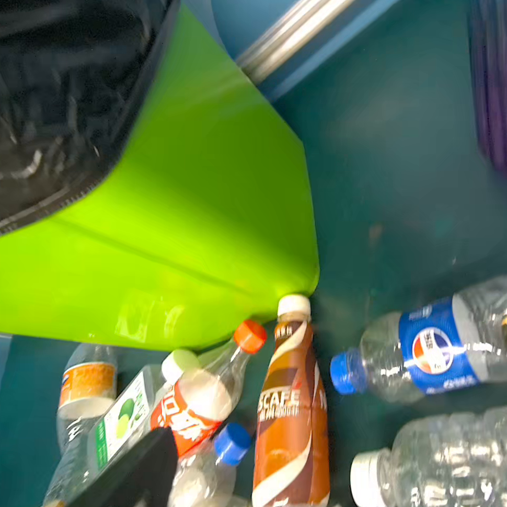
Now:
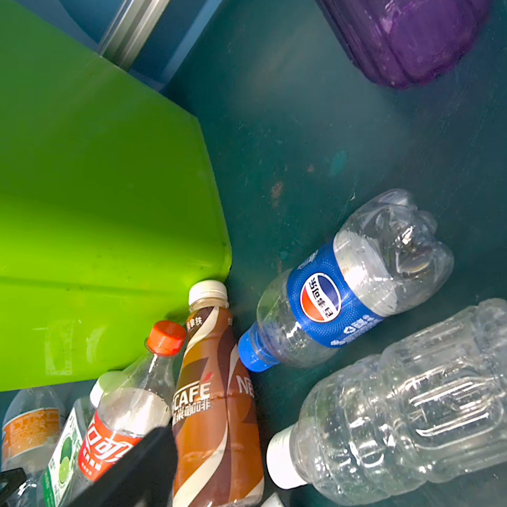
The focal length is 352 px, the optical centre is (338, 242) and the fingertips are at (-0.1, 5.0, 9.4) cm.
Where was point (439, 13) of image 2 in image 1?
out of view
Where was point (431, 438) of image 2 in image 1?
out of view
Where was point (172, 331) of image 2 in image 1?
[257, 331]
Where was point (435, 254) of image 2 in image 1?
out of view
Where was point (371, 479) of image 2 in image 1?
out of view
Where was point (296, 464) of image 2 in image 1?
[381, 488]
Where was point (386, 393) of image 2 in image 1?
[490, 453]
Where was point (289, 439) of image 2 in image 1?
[376, 463]
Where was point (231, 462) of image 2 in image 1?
[312, 468]
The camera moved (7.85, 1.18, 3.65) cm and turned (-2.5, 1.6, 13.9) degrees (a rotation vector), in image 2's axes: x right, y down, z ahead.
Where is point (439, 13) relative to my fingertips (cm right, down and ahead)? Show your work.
Match in image 1: out of view, so can't triangulate
Depth ~ 20.1 cm
Right of the camera ~ 5.8 cm
Down from the camera ~ -12.2 cm
Offset = (right, down, depth) - fingertips = (5.8, -12.2, 20.1) - (-0.1, 5.0, 9.4) = (5.9, -17.2, 10.7) cm
Between the fingers? no
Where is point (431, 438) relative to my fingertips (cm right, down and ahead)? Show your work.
Match in image 1: out of view, so can't triangulate
Depth ~ 15.0 cm
Right of the camera ~ 4.0 cm
Down from the camera ~ 7.8 cm
Offset = (right, down, depth) - fingertips = (4.0, 7.8, 15.0) - (-0.1, 5.0, 9.4) = (4.1, 2.8, 5.6) cm
Between the fingers? no
